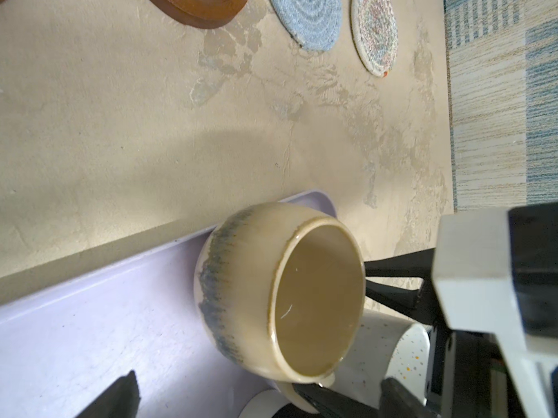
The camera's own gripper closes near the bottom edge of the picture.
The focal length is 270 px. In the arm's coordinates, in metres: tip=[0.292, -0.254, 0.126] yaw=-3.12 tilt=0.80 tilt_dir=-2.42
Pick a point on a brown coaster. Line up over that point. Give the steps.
Brown coaster: pixel (198, 17)
Going straight down, the gripper lands at: (150, 322)
Gap right in the picture ≈ 0.026 m
Gap up in the picture ≈ 0.192 m
Picture right, in the arm's axes = (cos(yaw), sin(yaw)) = (cos(-3.12), sin(-3.12)) = (-1.000, -0.022)
Picture up, in the arm's axes = (-sin(yaw), cos(yaw)) = (0.022, -1.000)
Move = gap right · picture right + gap up · picture up = 0.026 · (-1.000, -0.022) + 0.192 · (0.022, -1.000) = (-0.022, -0.193) m
Goal = tip + move = (0.292, -0.254) + (-0.022, -0.193) = (0.270, -0.447) m
Length of the move = √((-0.022)² + (-0.193)²) = 0.194 m
Lined up already (within 0.02 m)? 0.194 ≥ 0.02, so no
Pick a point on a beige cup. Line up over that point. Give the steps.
Beige cup: pixel (261, 257)
Going straight down, the gripper lands at: (150, 322)
Gap right in the picture ≈ 0.024 m
Gap up in the picture ≈ 0.042 m
Picture right, in the arm's axes = (cos(yaw), sin(yaw)) = (cos(-3.12), sin(-3.12)) = (-1.000, -0.022)
Picture up, in the arm's axes = (-sin(yaw), cos(yaw)) = (0.022, -1.000)
Move = gap right · picture right + gap up · picture up = 0.024 · (-1.000, -0.022) + 0.042 · (0.022, -1.000) = (-0.023, -0.043) m
Goal = tip + move = (0.292, -0.254) + (-0.023, -0.043) = (0.269, -0.297) m
Length of the move = √((-0.023)² + (-0.043)²) = 0.049 m
Lined up already (within 0.02 m)? 0.049 ≥ 0.02, so no
